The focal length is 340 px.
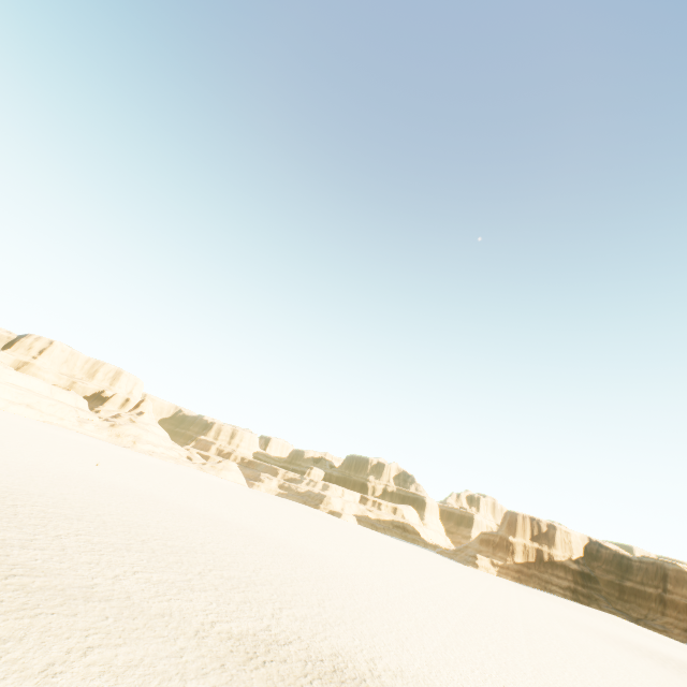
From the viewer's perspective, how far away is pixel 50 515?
14.4 metres

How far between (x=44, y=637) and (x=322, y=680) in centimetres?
636

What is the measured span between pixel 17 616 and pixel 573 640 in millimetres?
37901

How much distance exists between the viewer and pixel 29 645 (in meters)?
6.44

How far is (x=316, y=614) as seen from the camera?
1341 centimetres

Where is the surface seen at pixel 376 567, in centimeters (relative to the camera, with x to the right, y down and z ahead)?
(297, 2027, 3111)

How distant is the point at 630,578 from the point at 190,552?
9956 cm

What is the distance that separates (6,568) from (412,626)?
1603 cm

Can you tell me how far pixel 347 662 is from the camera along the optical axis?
1020 centimetres

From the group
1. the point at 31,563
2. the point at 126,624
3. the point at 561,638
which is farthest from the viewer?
the point at 561,638

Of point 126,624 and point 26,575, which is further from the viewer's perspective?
point 26,575

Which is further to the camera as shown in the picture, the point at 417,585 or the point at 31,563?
the point at 417,585

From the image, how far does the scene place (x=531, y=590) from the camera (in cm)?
6519

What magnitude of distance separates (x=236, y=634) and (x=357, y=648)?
446 centimetres

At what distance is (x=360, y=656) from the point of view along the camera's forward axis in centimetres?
1095

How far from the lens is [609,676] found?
64.4ft

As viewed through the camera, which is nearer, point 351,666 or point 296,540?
point 351,666

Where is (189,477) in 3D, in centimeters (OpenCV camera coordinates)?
(-2870, 2490, 6400)

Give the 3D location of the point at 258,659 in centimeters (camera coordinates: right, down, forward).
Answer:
(-216, 800, 869)

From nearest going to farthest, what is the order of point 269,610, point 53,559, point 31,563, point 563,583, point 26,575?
point 26,575
point 31,563
point 53,559
point 269,610
point 563,583

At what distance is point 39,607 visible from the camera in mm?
7754

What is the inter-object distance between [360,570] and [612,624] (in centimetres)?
5968

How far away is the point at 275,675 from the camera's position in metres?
8.23
